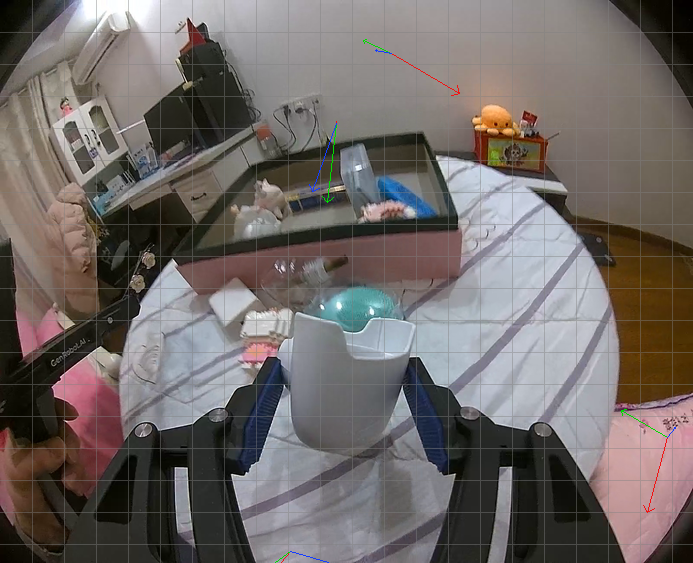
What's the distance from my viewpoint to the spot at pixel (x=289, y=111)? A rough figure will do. ~1.16 m.
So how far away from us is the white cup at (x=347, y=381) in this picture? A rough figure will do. ~0.09 m.
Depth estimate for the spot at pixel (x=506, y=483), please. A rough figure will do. ~0.10 m.
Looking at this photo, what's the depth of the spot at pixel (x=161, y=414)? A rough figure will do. ~0.18 m.
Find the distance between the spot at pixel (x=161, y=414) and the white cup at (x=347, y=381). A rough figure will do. ~0.20 m.
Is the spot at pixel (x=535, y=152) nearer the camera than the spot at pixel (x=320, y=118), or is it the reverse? The spot at pixel (x=535, y=152).
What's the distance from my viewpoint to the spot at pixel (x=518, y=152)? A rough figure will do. ~0.82 m.
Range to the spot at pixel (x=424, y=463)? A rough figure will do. ~0.12 m.
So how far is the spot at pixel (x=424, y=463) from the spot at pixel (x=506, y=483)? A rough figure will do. ~0.05 m.
